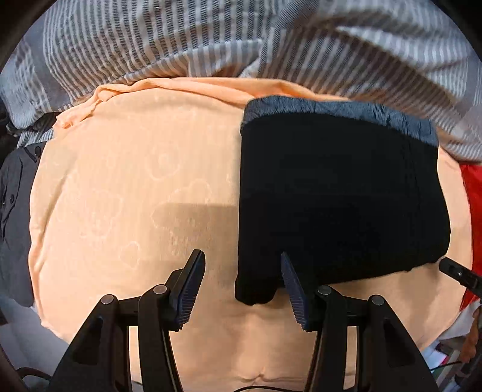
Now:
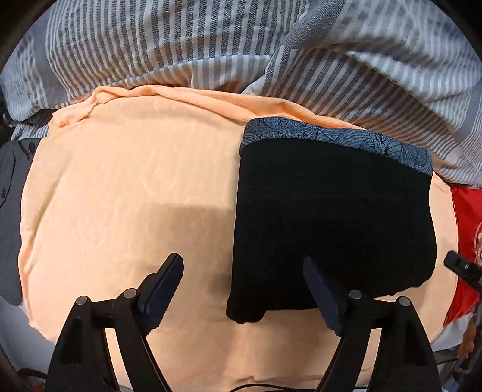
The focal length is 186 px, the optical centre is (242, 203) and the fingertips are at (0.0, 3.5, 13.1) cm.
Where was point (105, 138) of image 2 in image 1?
[109, 133]
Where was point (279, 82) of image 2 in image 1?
[274, 63]
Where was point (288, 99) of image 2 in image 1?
[285, 79]
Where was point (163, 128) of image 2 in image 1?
[164, 118]
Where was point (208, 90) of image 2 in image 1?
[205, 77]
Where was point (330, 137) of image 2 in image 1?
[329, 109]
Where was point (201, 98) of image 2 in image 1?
[200, 85]
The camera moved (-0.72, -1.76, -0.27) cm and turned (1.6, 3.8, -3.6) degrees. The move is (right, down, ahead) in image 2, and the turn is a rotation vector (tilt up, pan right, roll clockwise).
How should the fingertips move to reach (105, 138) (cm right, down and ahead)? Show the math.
Same point in image 1: (109, 133)
Lens distortion: too large to triangulate
Estimated depth ~ 19.5 cm
Right of the camera ~ -19.2 cm
Down from the camera ~ -9.1 cm
Offset = (right, down, depth) - fingertips = (-19.2, -9.1, 19.5) - (0.0, 3.5, 13.1) = (-19.2, -12.6, 6.4) cm
Is that point where the fingertips would close? no
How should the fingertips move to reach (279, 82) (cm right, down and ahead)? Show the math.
Same point in image 1: (274, 63)
Lens distortion: too large to triangulate
Estimated depth ~ 19.0 cm
Right of the camera ~ 4.5 cm
Down from the camera ~ -14.9 cm
Offset = (right, down, depth) - fingertips = (4.5, -14.9, 19.0) - (0.0, 3.5, 13.1) = (4.5, -18.4, 5.9) cm
Is that point where the fingertips would close? no
